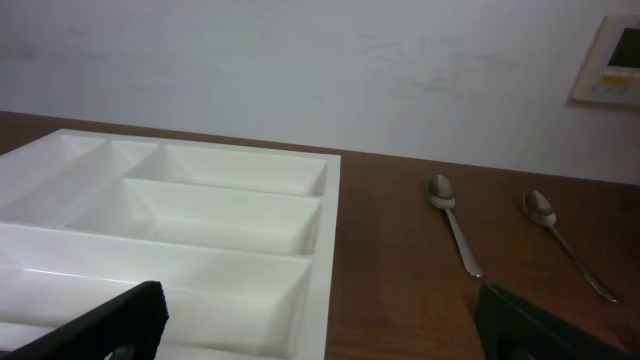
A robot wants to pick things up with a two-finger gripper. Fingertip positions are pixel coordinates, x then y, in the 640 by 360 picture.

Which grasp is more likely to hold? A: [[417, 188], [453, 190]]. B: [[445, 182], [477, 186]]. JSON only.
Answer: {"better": "A", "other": "misses"}

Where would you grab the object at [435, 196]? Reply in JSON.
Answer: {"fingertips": [[413, 190], [467, 201]]}

